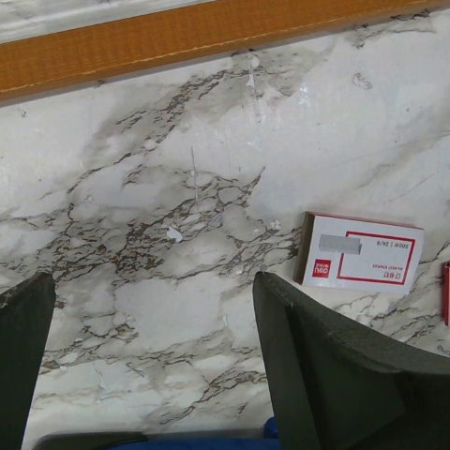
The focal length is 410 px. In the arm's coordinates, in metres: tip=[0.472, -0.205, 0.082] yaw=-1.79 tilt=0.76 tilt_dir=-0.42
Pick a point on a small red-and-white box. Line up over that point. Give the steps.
Small red-and-white box: pixel (357, 252)
Going straight down, the gripper lands at: (137, 250)
Gap right in the image ≈ 0.118 m
Gap up in the image ≈ -0.004 m
Image right, in the arm's axes = (cos(yaw), sin(yaw)) = (cos(-1.79), sin(-1.79)) = (-0.217, -0.976)
Image up, in the arm's axes = (-sin(yaw), cos(yaw)) = (0.976, -0.217)
Move = gap right × image right + gap up × image up = 0.118 × (-0.217, -0.976) + (-0.004) × (0.976, -0.217) = (-0.030, -0.114) m
Target = tip + move = (0.472, -0.205) + (-0.030, -0.114) = (0.442, -0.319) m
Distance to move = √((-0.030)² + (-0.114)²) = 0.118 m
Lined up before moving (within 0.02 m)? 0.118 ≥ 0.02, so no
